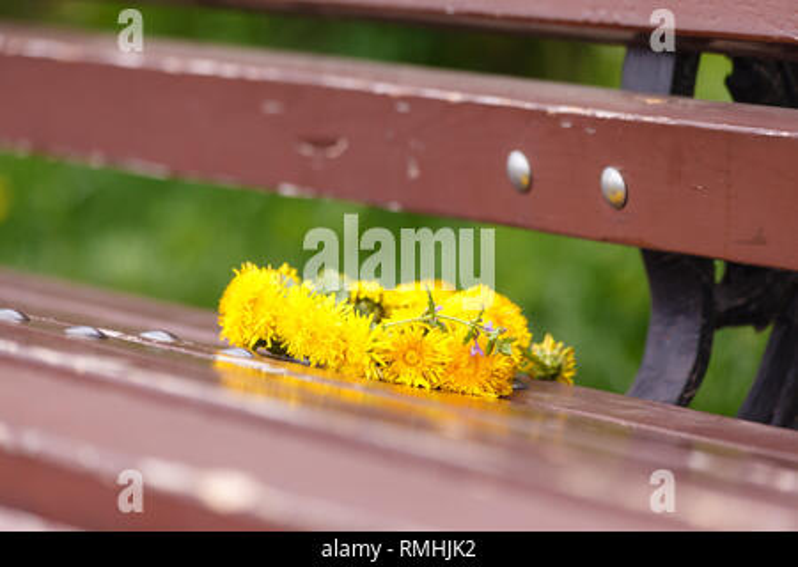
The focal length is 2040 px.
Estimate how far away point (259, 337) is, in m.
0.954
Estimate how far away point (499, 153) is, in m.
1.119
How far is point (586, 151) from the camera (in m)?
1.072
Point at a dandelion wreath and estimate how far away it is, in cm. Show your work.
Position in the image: (392, 330)
Edges: (222, 305), (573, 358)
Span in the image = sqrt((573 - 222)^2 + (358 - 305)^2) = 355 px
Real span ≈ 16.4 cm
Depth = focal length * real span / span in the image = 2040 * 16.4 / 355 = 94.2 cm
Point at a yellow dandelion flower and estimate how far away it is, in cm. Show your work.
Position in the image: (254, 305)
Edges: (234, 344), (284, 264)
Span in the image = sqrt((284 - 234)^2 + (344 - 264)^2) = 94 px
Real span ≈ 4.4 cm
Depth = focal length * real span / span in the image = 2040 * 4.4 / 94 = 95.5 cm
